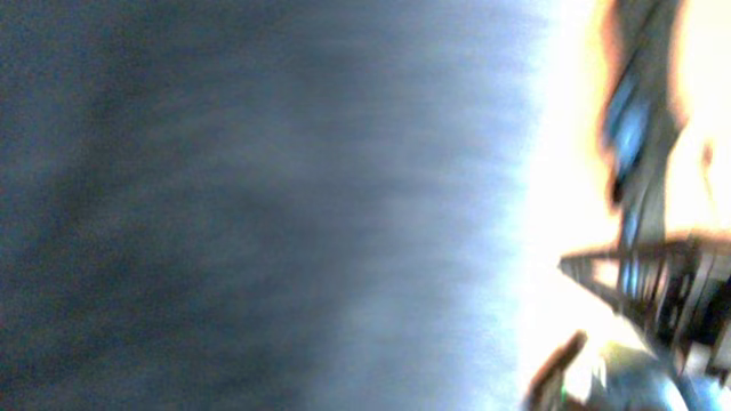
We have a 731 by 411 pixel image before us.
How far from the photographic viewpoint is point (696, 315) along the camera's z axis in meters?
0.21

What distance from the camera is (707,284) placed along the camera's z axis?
0.668 feet
